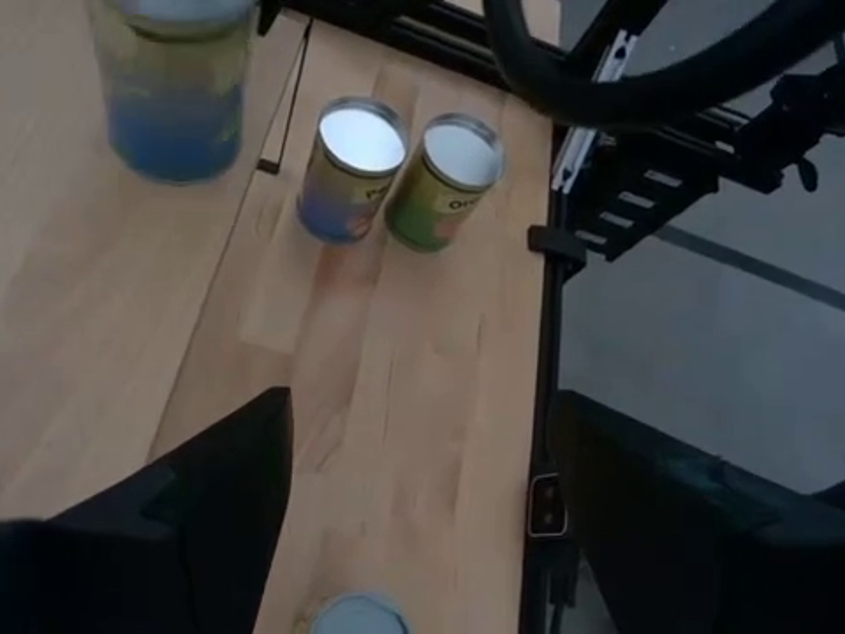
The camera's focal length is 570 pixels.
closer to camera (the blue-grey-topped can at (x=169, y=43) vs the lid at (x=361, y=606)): blue-grey-topped can
